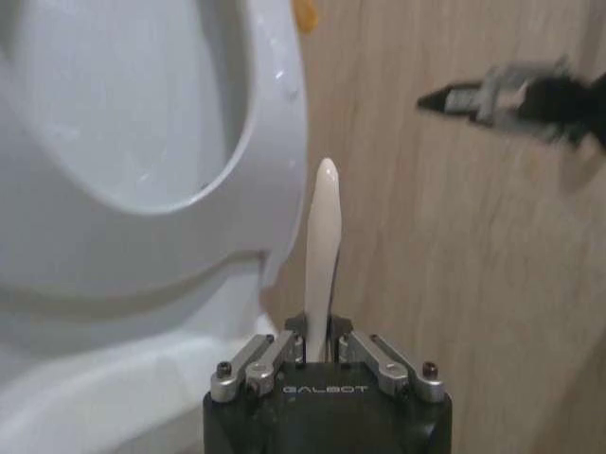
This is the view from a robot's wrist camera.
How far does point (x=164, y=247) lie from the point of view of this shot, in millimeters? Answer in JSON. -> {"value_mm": 279}
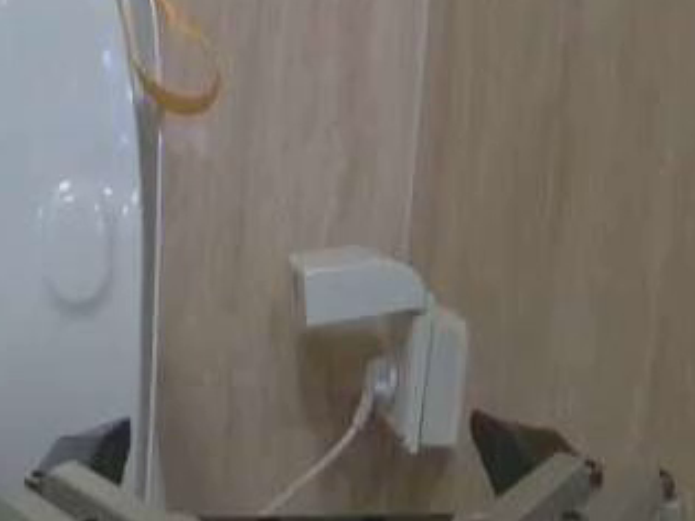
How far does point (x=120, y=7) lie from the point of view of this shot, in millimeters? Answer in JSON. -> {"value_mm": 355}
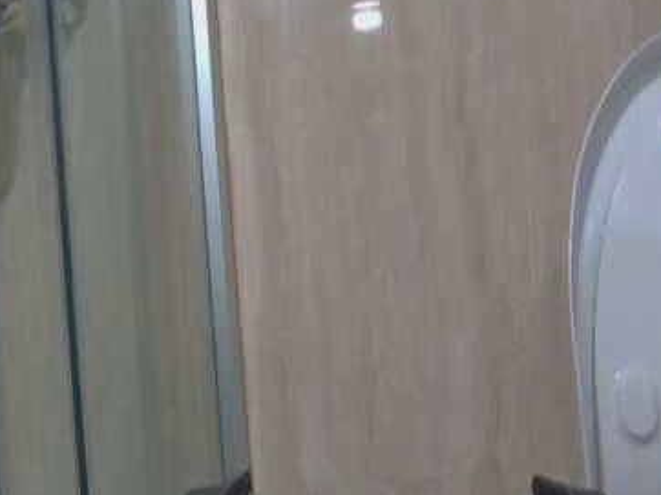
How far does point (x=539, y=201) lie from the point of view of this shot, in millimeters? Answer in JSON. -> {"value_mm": 841}
